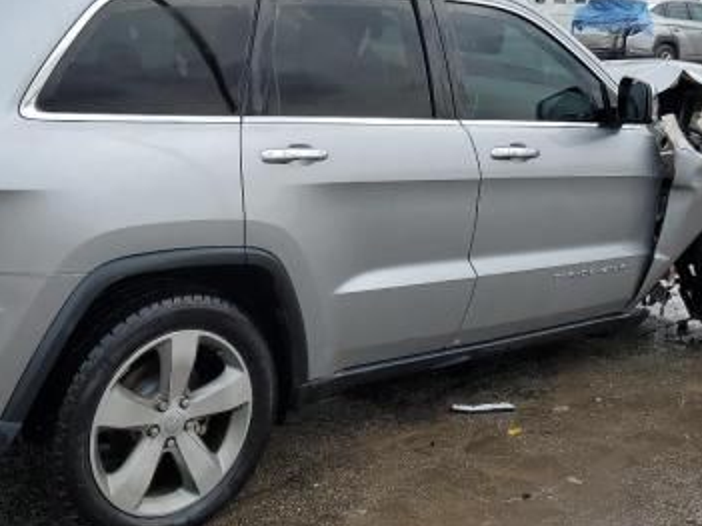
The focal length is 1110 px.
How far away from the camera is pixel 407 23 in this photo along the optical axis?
389 cm

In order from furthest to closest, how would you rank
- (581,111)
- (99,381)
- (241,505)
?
(581,111), (241,505), (99,381)

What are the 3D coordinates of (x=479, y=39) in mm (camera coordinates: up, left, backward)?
(827, -469, -4118)

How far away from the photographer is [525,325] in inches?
172

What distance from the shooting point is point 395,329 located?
150 inches

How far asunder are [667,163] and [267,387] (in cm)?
217

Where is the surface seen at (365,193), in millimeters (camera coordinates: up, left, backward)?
(226, -44, -3579)

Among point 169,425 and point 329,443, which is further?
point 329,443

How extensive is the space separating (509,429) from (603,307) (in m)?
0.69

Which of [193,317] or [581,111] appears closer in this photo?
[193,317]

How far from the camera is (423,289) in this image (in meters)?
3.84

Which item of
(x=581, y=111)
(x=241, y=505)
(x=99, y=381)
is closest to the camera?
(x=99, y=381)

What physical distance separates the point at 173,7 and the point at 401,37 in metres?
0.93

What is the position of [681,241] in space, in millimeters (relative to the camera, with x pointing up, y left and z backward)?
(98, -1400, -4896)

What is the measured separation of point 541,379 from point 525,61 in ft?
4.78

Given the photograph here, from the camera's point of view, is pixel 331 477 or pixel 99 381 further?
pixel 331 477

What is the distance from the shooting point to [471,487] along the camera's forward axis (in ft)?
12.7

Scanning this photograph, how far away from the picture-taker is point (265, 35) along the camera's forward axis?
11.3 feet

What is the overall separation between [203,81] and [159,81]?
0.16m

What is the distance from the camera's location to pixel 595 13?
992 inches

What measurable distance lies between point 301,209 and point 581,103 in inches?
62.7

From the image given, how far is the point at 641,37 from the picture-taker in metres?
24.5

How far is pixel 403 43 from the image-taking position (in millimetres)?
3857
